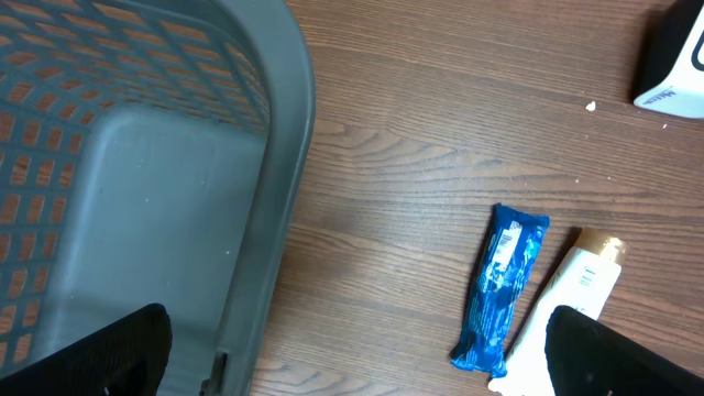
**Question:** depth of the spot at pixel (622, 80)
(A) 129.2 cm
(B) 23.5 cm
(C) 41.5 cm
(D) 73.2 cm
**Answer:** (C) 41.5 cm

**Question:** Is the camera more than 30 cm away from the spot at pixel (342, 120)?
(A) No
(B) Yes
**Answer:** (B) Yes

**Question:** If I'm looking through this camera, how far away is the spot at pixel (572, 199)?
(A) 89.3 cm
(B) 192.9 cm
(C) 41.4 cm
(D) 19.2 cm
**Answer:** (C) 41.4 cm

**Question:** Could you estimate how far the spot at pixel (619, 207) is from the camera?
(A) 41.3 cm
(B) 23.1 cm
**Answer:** (A) 41.3 cm

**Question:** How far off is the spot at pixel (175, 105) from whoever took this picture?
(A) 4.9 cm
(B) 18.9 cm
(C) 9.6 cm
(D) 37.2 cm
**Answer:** (D) 37.2 cm

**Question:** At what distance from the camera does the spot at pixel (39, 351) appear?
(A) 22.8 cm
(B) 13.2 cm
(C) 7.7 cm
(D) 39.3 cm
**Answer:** (D) 39.3 cm

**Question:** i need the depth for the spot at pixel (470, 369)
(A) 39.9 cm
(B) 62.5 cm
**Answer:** (A) 39.9 cm

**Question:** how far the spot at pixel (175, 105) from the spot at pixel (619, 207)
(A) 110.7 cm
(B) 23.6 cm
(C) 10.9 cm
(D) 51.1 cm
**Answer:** (D) 51.1 cm

